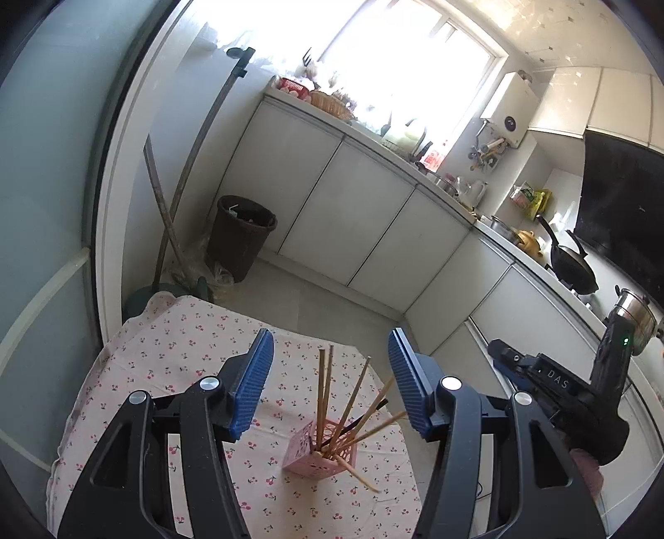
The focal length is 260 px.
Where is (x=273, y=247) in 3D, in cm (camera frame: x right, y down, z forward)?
(-28.6, -11.5, 124.1)

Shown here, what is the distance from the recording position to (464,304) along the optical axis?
3.501 feet

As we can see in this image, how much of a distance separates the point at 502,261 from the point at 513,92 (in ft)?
4.413

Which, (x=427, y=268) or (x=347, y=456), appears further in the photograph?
(x=427, y=268)

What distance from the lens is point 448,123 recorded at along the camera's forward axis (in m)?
1.468

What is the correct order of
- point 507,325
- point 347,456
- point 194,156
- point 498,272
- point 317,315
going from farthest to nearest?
point 317,315 > point 498,272 > point 507,325 > point 194,156 > point 347,456

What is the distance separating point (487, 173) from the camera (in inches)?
61.32

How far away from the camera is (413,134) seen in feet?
4.432

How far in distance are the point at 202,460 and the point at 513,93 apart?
214.0 centimetres

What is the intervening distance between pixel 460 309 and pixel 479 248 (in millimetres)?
322

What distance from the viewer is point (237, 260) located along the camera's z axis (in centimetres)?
95.2

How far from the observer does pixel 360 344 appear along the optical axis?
1.168m

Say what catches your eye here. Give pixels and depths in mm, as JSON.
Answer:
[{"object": "dark bin", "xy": [240, 236], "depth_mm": 892}, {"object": "cherry-print tablecloth", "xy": [165, 344], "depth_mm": 384}, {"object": "pink slotted holder", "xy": [318, 460], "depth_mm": 274}]

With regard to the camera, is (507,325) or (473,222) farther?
(473,222)

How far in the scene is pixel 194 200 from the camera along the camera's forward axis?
838mm

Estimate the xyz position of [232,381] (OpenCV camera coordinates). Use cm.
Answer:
(-3.6, 4.0, 8.2)

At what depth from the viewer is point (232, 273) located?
980 millimetres

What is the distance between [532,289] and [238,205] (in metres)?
1.229
